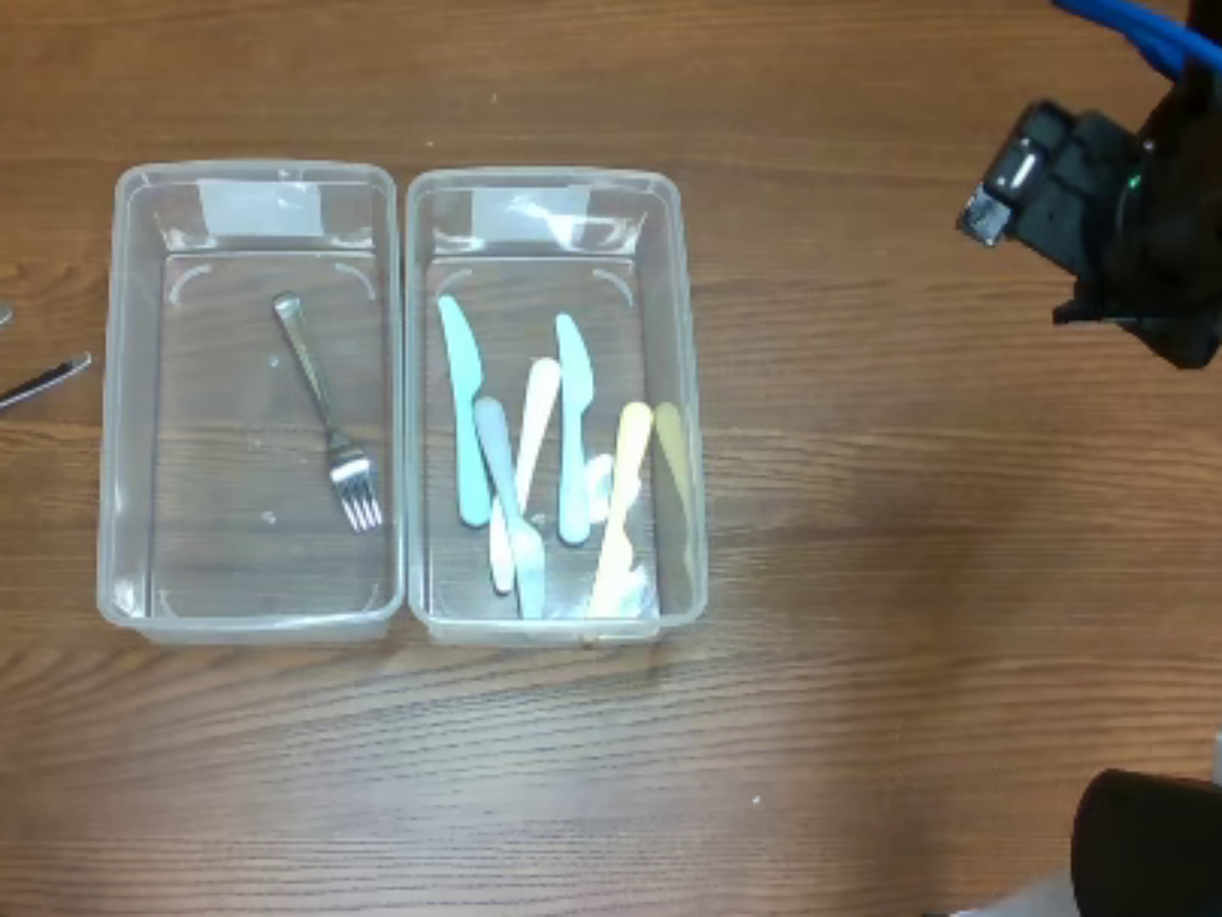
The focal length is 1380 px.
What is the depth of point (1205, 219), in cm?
51.9
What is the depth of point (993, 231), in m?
0.643
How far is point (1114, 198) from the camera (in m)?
0.587
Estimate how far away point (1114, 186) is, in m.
0.591
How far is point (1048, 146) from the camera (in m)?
0.635
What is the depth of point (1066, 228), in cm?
61.7
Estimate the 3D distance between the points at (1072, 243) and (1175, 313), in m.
0.056
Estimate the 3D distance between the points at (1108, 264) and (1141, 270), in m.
0.020
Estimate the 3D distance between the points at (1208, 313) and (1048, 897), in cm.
26.8
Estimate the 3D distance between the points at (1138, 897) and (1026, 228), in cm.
29.4
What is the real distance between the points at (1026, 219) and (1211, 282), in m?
0.088
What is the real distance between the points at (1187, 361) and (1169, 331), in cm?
2.9
